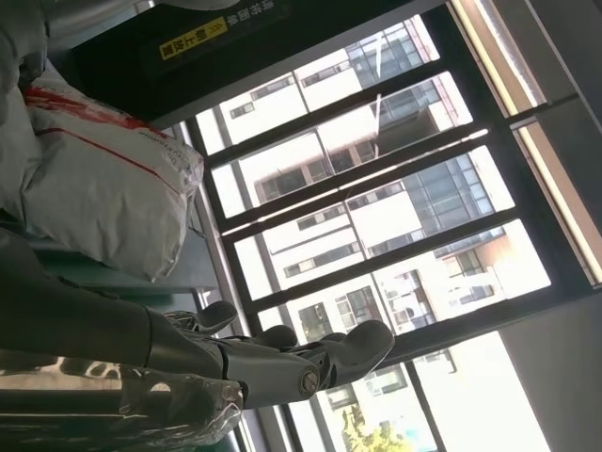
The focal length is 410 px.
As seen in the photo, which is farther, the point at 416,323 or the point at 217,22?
the point at 416,323

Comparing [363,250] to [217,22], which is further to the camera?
[363,250]

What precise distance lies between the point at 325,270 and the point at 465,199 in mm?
973

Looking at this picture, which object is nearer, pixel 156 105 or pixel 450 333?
pixel 156 105

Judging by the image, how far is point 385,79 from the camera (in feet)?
8.952

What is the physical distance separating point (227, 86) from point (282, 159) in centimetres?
240.1

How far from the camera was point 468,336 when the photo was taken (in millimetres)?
2388

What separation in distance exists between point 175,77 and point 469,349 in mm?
2471

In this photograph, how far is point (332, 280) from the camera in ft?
8.686

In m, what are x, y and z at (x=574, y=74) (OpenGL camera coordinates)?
(1.454, 0.805, -2.227)

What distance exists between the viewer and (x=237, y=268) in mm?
2772

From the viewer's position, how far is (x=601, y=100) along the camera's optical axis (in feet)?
7.164

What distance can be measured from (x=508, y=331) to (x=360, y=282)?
0.892 metres

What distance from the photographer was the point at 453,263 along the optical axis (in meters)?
2.504

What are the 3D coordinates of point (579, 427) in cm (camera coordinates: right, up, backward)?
(154.6, -112.2, -229.3)

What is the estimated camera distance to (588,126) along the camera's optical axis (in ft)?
7.598

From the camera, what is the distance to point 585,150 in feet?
7.619

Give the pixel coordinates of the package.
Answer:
(100, 180)
